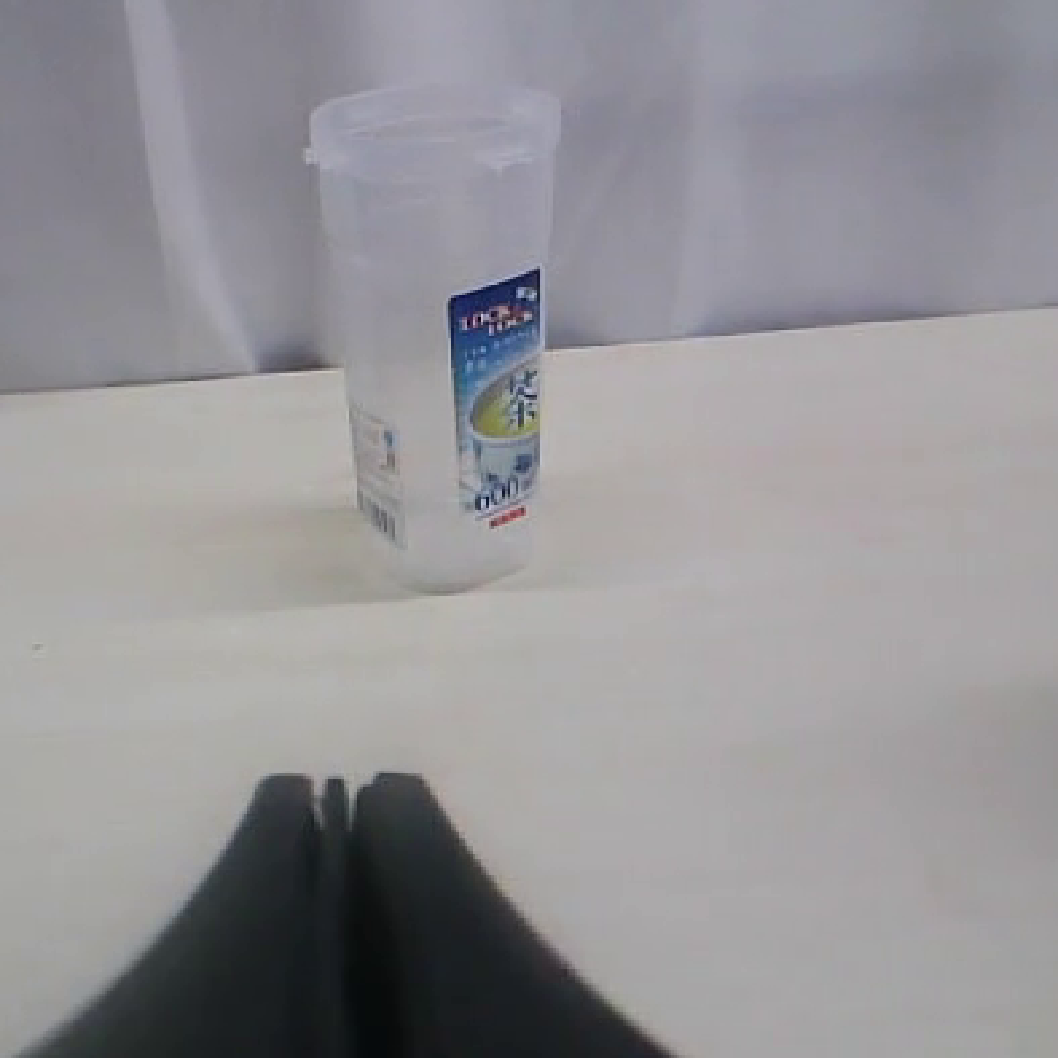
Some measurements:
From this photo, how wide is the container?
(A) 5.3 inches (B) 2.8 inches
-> B
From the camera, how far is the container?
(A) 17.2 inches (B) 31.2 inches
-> A
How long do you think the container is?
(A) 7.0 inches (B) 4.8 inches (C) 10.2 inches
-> A
